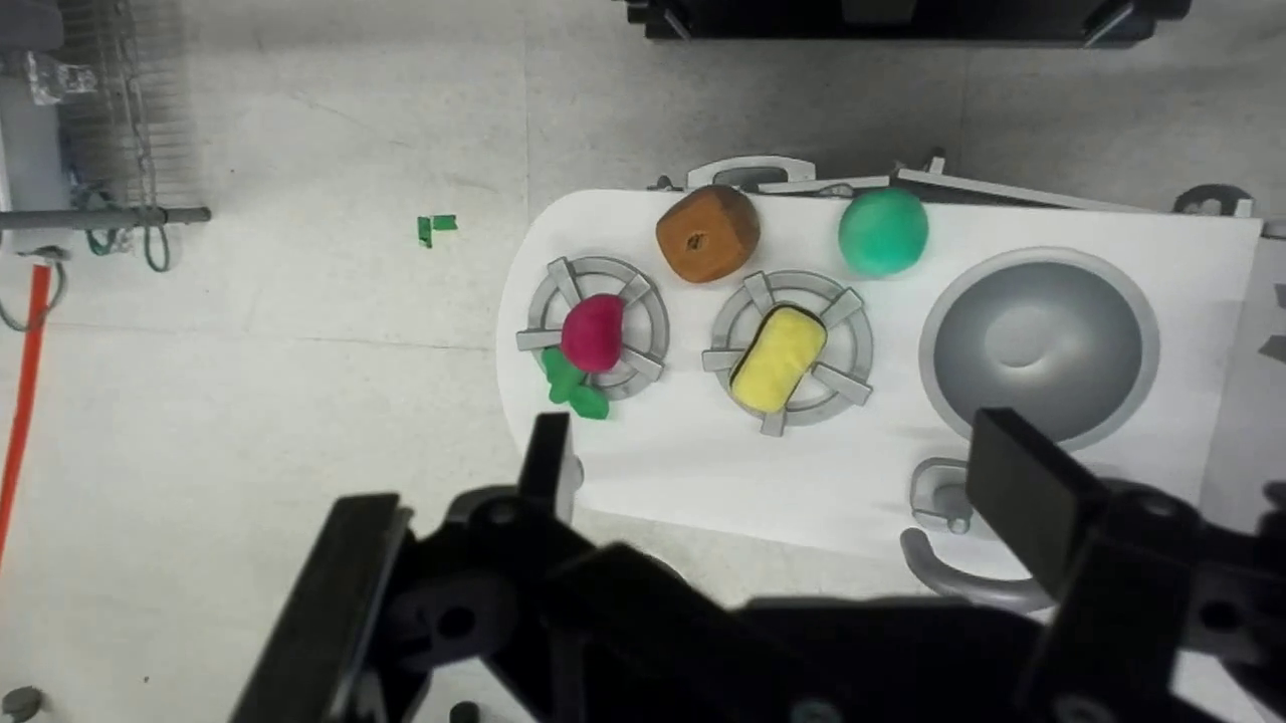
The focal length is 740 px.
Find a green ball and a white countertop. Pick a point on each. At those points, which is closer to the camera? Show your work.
Green ball: at (883, 232), depth ≈ 54.9 cm
White countertop: at (703, 466), depth ≈ 67.2 cm
Comparison: 54.9 < 67.2
Answer: green ball
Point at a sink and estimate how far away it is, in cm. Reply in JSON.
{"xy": [1045, 337], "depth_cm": 57.5}
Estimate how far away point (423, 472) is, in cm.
131.5
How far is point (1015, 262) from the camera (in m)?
0.56
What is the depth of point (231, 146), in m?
1.28
